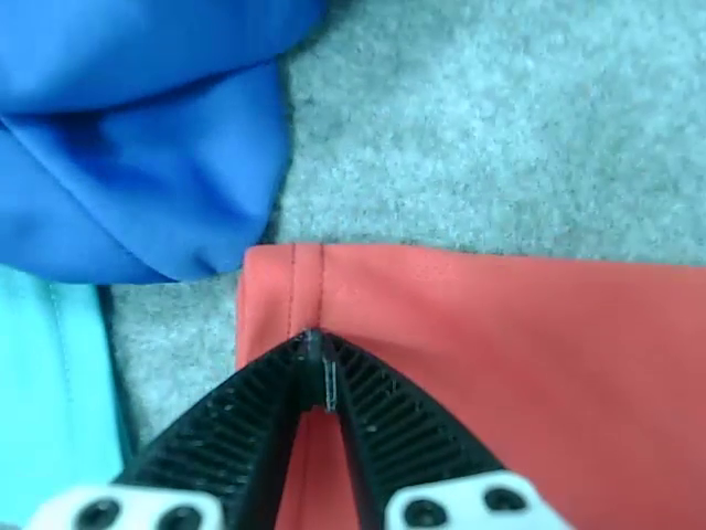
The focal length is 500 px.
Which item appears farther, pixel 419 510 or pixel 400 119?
pixel 400 119

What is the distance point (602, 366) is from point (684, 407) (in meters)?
0.022

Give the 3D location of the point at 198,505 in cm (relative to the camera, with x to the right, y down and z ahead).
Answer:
(-2.1, 3.5, 7.3)

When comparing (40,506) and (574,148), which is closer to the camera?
(40,506)

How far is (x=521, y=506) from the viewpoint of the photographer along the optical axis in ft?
0.240

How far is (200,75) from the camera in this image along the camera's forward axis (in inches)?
4.95

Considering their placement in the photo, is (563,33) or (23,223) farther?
(563,33)

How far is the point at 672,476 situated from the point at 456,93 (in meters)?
0.113

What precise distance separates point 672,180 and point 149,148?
14.2 cm

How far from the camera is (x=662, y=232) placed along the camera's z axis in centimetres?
13.7

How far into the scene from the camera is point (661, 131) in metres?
0.142

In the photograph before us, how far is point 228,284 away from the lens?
13.4cm

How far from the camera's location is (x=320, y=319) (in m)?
0.128

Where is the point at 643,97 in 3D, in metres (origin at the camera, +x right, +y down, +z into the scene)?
(0.086, -0.046, 0.143)

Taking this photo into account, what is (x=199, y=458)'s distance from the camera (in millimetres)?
86

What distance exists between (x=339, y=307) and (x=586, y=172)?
0.078 meters

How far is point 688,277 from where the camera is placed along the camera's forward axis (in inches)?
5.05

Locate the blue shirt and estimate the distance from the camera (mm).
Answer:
[132,144], 128 mm
